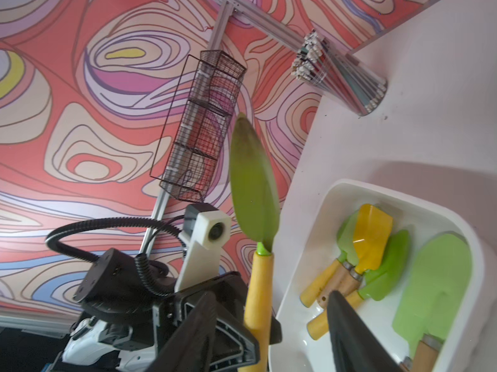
The separation between the fingertips and the wooden handle at pixel [309, 296] measures 0.334 m.
